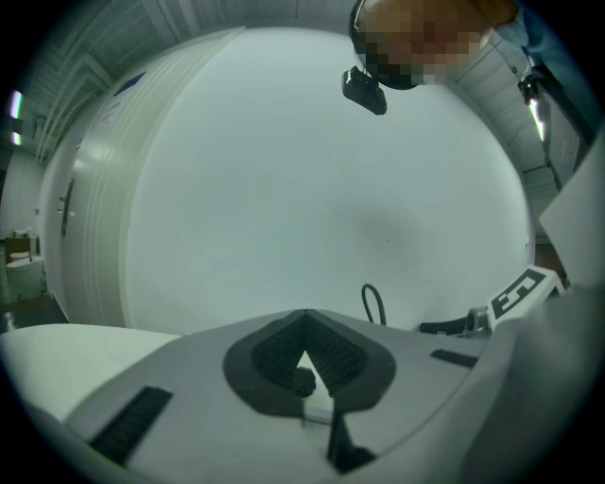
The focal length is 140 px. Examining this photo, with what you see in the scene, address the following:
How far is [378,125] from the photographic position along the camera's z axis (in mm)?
236

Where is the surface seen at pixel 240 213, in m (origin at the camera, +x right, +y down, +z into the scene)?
(-0.111, -0.049, 0.241)

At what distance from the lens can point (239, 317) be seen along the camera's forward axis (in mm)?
259

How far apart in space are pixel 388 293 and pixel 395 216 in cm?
16.2

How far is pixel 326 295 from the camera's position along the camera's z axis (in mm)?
264

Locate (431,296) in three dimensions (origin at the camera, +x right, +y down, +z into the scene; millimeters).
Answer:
(318, 139, 269)

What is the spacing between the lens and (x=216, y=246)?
24.1 centimetres

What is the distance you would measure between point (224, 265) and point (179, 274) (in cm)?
11.2

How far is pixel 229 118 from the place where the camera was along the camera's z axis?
0.22 metres

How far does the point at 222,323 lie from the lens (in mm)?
258

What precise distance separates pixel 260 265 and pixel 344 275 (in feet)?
0.52

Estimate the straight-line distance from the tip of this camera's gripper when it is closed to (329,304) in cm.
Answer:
17.9

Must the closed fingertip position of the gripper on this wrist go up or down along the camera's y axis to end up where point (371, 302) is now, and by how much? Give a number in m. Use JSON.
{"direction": "down", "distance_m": 0.075}

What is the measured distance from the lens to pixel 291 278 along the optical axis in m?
0.26

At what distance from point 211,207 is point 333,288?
0.28 metres

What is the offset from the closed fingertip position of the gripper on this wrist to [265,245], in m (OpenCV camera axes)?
(-0.075, -0.045, 0.139)

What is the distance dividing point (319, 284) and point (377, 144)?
0.30 meters

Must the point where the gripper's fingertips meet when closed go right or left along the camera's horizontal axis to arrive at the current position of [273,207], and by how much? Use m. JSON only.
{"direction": "left", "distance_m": 0.059}

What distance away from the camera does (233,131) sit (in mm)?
226

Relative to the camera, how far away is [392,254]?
0.850ft

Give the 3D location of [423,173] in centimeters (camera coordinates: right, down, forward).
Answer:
(26.7, -14.9, 24.5)

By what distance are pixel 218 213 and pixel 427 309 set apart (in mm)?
523
